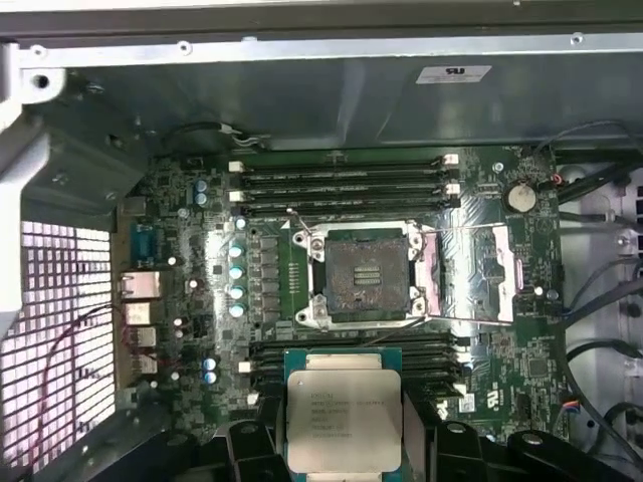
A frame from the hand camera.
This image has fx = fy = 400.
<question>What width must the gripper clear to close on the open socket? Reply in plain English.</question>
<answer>About 9 cm.</answer>
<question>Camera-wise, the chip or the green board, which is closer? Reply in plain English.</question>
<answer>The chip.</answer>
